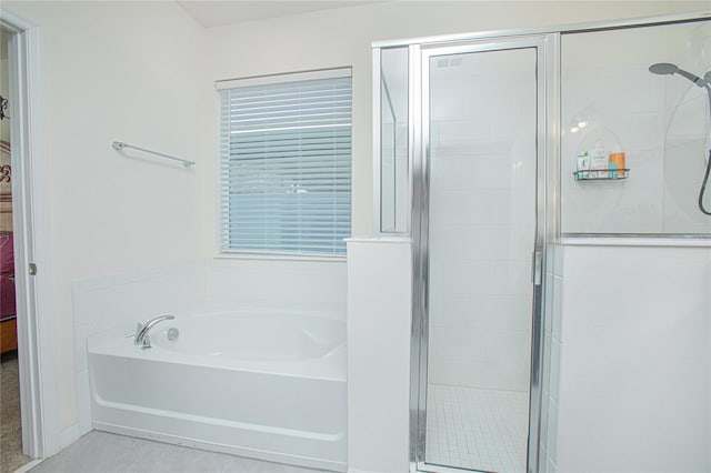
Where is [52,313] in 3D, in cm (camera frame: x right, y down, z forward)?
(-142, 36, 146)

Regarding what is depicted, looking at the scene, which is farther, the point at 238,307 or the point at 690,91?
the point at 238,307

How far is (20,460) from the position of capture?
4.63 ft

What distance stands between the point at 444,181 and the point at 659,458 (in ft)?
4.18

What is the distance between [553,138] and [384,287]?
89 centimetres

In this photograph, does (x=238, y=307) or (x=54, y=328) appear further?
(x=238, y=307)

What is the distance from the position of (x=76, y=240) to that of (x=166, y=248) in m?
0.60

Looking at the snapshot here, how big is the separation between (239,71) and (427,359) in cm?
241

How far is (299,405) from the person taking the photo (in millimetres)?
1404

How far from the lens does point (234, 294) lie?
2.49 m

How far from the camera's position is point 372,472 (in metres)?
1.32

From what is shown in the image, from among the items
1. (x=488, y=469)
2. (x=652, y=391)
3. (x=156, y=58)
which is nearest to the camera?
(x=652, y=391)

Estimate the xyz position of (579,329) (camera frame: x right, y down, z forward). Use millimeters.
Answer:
(810, 336, 1129)

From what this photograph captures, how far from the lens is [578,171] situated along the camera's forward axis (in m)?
1.58

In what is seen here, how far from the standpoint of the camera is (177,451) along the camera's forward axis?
150 cm

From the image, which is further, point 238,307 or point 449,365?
point 238,307

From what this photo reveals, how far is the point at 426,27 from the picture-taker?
2076 millimetres

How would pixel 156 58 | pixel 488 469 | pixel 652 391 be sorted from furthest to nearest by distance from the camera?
pixel 156 58
pixel 488 469
pixel 652 391

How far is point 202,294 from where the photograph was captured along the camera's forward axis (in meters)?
2.51

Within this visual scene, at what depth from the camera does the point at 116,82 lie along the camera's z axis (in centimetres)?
178

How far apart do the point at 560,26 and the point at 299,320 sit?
2.12 metres

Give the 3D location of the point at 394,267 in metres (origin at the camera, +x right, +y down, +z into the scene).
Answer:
(0.16, 0.12, 1.26)

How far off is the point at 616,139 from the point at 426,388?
5.25 feet
